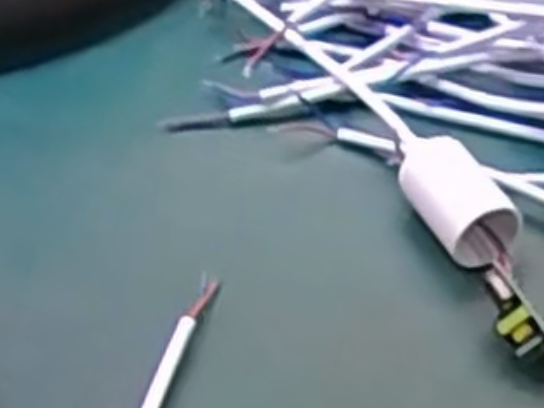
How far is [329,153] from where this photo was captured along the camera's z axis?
48.4cm

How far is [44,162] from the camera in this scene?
0.497 metres

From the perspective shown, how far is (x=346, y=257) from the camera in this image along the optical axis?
44.7cm

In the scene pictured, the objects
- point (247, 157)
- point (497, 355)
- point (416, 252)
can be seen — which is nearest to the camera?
point (497, 355)

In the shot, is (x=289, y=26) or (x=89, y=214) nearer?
(x=89, y=214)

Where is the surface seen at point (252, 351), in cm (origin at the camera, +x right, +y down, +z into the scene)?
(-0.6, 5.0, 41.8)

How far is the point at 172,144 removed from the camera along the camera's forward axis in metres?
0.492

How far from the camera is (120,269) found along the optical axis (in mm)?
462

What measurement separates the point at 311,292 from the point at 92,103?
14.1 cm

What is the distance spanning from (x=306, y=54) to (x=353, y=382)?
0.565 ft

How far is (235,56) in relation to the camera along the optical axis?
52.9cm

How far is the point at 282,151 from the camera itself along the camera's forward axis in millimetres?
488

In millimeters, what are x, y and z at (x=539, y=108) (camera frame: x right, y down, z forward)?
(108, -38, 478)

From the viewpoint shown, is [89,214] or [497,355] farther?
[89,214]

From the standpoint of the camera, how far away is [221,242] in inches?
18.08

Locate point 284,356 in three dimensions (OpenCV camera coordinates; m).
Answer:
(0.004, 0.052, 0.415)

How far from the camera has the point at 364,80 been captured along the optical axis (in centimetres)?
50.0

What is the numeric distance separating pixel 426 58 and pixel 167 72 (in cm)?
11.3

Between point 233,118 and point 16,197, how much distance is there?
9.3cm

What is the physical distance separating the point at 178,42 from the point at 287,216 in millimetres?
119

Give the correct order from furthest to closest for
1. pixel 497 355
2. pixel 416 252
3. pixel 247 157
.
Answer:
pixel 247 157 → pixel 416 252 → pixel 497 355

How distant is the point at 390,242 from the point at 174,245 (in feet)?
0.269
